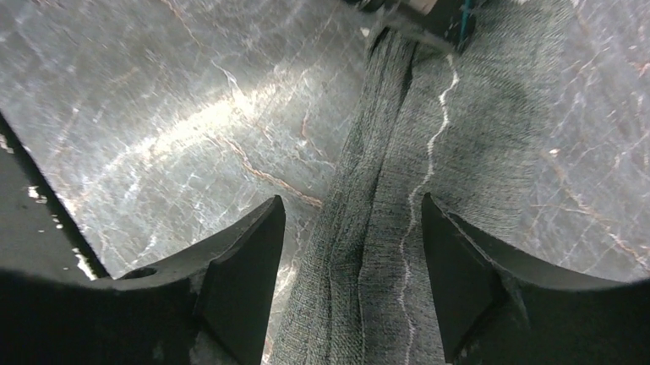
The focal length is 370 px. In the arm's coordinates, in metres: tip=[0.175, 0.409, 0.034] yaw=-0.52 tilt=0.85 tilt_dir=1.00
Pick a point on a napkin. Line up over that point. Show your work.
Napkin: at (397, 214)
Going straight down, the gripper lands at: (350, 198)
Offset right in the picture: about 0.021 m
Offset up in the picture: about -0.007 m
Picture right, in the arm's axes = (cos(yaw), sin(yaw)) = (cos(-0.52), sin(-0.52)) = (0.868, -0.497)
Picture up, in the arm's axes = (-sin(yaw), cos(yaw)) = (0.497, 0.868)
Move = offset right * picture right + offset up * picture up = 0.021 * (0.868, -0.497) + (-0.007) * (0.497, 0.868) = (0.015, -0.017) m
Goal = tip + move = (0.175, 0.409) + (0.015, -0.017) = (0.190, 0.392) m
Distance to move = sqrt(0.015^2 + (-0.017)^2) = 0.023 m
Lined up to begin with (within 0.02 m)? 0.023 >= 0.02, so no
